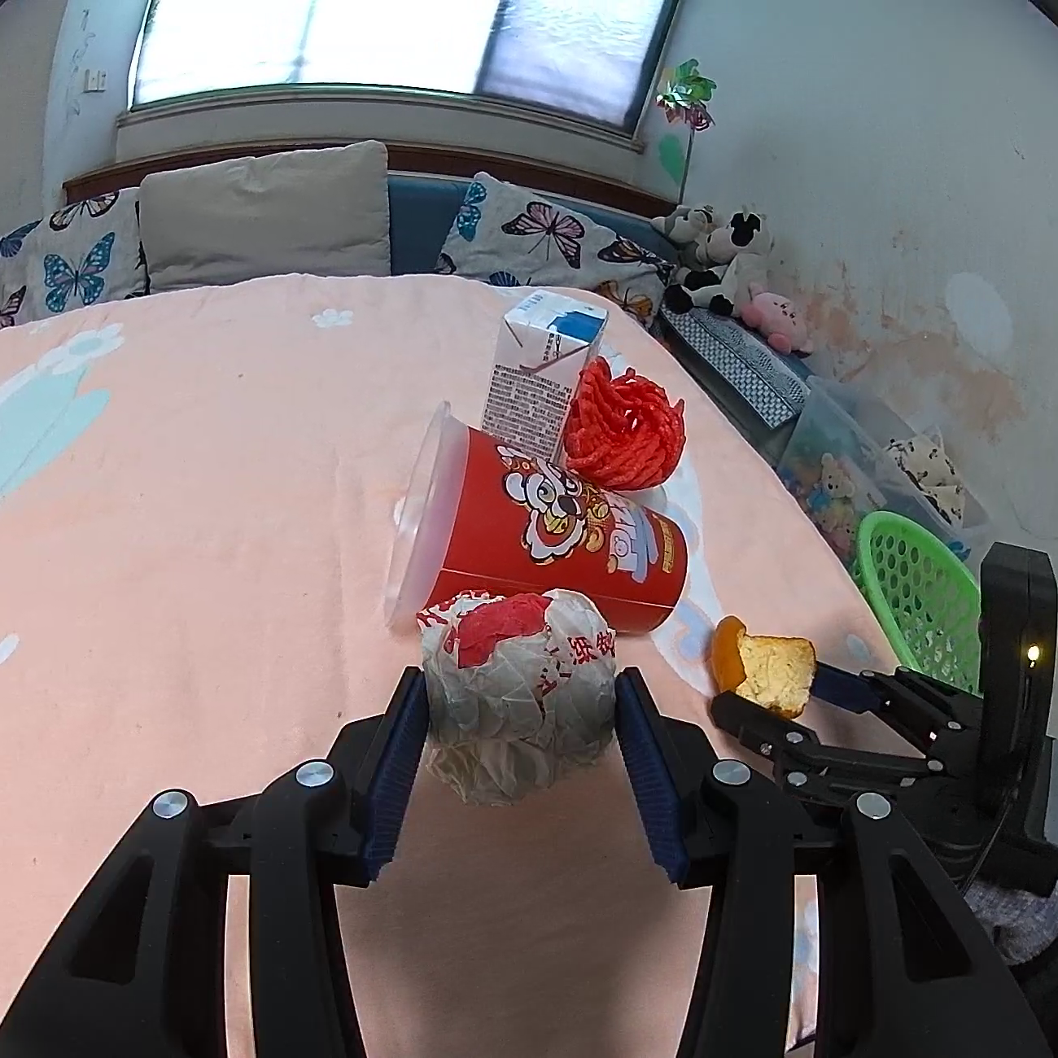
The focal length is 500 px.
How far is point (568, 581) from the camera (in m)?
0.183
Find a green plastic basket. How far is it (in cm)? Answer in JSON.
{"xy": [924, 596], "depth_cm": 43.0}
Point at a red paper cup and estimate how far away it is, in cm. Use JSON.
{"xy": [489, 516], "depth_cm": 16.8}
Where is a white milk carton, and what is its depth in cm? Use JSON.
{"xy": [548, 336], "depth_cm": 19.9}
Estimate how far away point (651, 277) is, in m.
1.169
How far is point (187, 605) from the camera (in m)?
0.189
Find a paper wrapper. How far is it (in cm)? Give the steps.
Location: (521, 670)
Edge pixels: (430, 702), (613, 688)
Span in the image = √((613 − 430)² + (702 − 688)²) = 184 px
True span ≈ 4.3 cm
Depth = focal length × true span / span in the image = 500 × 4.3 / 184 = 11.7 cm
